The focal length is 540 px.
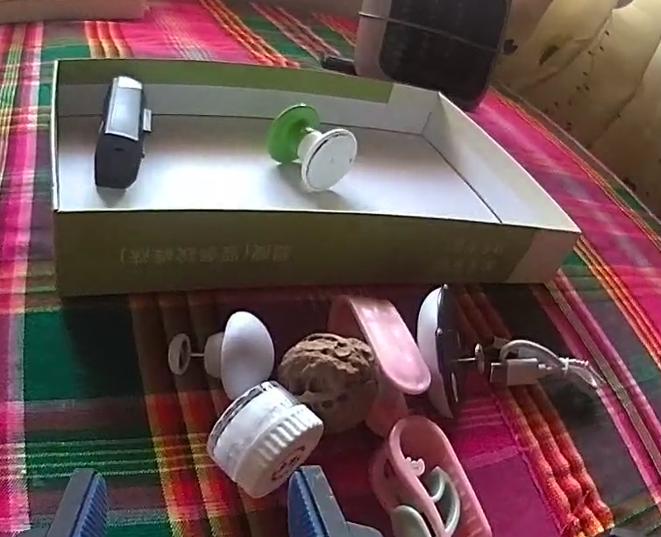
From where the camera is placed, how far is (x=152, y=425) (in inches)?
5.70

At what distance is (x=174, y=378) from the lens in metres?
0.160

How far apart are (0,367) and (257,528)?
3.62 inches

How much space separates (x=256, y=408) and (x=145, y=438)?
37mm

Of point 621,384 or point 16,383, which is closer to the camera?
point 16,383

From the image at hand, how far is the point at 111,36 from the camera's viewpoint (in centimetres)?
38.8

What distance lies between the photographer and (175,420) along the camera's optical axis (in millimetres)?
148

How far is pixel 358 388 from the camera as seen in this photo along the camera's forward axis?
0.150m

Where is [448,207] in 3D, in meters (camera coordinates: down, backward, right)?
(-0.035, -0.298, 0.067)

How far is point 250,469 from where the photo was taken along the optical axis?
125mm

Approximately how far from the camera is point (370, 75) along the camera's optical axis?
410mm

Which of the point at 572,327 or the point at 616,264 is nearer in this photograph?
the point at 572,327

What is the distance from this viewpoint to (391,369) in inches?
6.23

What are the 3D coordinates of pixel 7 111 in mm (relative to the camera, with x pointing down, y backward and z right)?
(-95, -255, -173)

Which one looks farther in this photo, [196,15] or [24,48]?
[196,15]

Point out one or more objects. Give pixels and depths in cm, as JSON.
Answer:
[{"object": "green box", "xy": [284, 256], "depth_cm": 19.1}, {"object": "green-and-white spool", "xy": [313, 146], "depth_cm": 24.6}, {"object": "white jar", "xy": [266, 437], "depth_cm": 12.6}]

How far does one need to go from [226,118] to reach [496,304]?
0.582 ft

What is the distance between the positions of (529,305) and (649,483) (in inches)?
4.07
